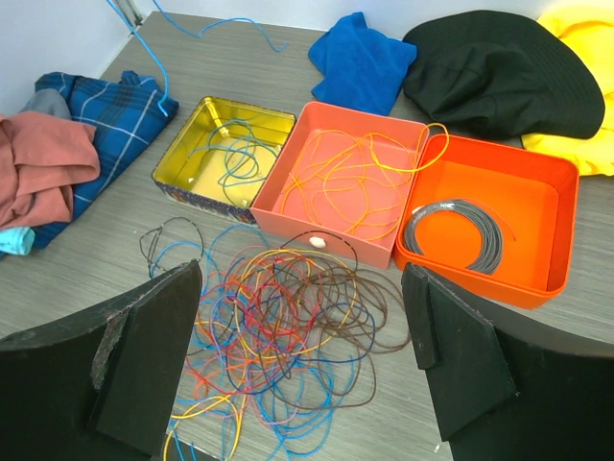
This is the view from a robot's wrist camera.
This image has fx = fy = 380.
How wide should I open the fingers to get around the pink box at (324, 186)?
18.8 cm

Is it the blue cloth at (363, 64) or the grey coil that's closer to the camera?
the grey coil

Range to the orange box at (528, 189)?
50.4 cm

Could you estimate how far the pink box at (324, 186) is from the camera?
55.2 cm

